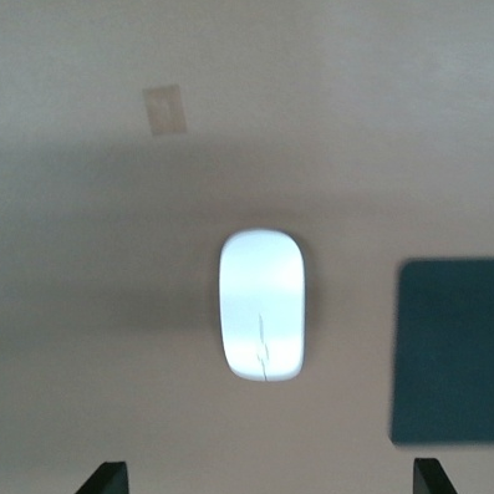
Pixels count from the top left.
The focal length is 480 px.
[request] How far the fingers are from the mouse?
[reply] Close to 18.5 centimetres.
